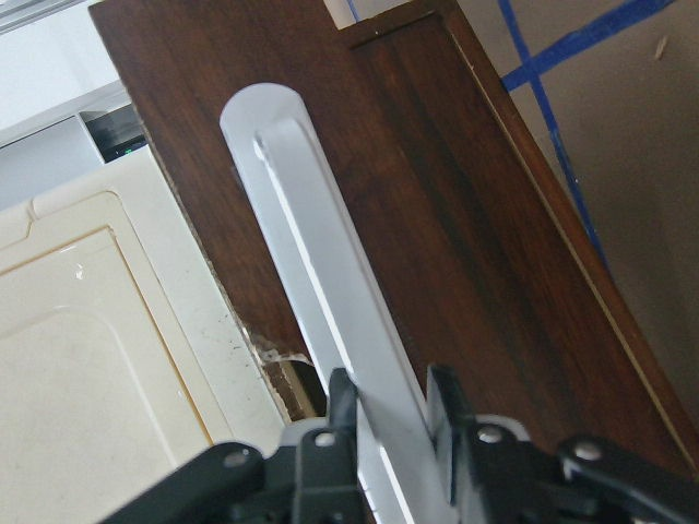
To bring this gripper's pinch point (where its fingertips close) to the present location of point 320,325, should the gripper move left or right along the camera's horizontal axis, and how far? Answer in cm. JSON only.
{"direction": "left", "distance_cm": 2.3}

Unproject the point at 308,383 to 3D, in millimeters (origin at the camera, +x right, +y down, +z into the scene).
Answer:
(-27, 67, 276)

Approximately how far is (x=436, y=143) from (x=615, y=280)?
0.429ft

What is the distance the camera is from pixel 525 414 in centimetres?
28.6

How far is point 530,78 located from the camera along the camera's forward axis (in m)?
0.28

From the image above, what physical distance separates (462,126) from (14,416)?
296 mm

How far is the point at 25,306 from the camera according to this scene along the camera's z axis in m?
0.28

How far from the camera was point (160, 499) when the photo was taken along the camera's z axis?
0.09 metres

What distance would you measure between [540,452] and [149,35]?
0.18m

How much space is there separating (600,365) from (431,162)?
0.498 feet

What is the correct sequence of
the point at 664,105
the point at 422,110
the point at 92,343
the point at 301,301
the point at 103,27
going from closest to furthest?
the point at 301,301 → the point at 103,27 → the point at 664,105 → the point at 92,343 → the point at 422,110

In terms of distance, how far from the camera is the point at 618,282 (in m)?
0.29

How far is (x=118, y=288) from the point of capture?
0.28 metres

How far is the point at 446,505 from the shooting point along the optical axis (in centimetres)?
14.0

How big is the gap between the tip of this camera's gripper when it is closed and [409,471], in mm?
28

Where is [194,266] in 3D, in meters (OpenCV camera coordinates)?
(-0.092, 0.004, 0.288)

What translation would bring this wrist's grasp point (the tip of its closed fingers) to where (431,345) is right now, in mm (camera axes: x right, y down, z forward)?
(30, 9, 127)

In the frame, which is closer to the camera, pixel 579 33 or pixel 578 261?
pixel 579 33

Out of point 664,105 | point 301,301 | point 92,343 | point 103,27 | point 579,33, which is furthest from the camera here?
point 92,343

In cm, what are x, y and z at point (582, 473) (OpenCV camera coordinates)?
(4.3, 4.1, 9.8)

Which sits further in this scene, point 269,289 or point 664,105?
point 664,105

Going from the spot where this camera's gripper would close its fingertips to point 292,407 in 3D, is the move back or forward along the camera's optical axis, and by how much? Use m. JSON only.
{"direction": "forward", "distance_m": 0.115}

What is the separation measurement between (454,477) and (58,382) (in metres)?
0.24

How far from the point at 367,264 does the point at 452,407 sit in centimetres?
4.5

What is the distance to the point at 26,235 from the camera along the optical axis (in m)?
0.28

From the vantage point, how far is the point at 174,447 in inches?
10.88

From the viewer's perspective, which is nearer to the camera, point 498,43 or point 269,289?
point 269,289
